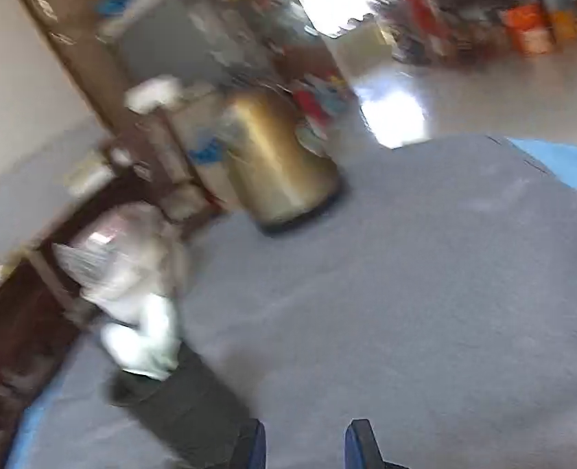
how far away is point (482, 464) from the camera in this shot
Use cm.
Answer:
about 19.2 centimeters
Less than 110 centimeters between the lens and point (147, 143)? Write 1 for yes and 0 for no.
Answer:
0
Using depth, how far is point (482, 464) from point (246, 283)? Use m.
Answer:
about 0.379 meters
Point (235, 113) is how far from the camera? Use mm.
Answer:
about 546 millimeters
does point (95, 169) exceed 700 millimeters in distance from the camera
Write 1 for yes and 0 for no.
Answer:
1
